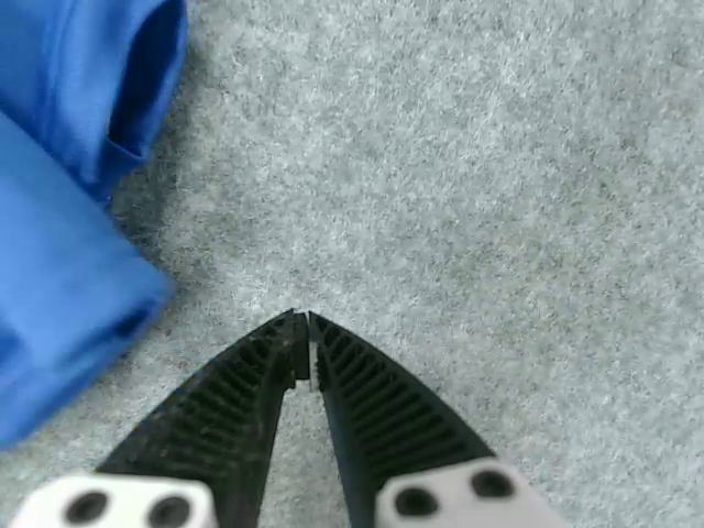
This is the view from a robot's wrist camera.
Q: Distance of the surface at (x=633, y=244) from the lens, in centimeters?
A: roughly 19.5 cm
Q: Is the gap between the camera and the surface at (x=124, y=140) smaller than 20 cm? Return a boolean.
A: true
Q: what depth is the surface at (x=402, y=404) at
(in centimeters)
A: roughly 9.8 cm
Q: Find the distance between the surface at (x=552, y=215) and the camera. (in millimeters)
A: roughly 188 mm
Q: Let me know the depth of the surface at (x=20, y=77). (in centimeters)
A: roughly 14.4 cm
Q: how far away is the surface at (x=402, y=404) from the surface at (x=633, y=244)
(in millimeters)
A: roughly 143 mm
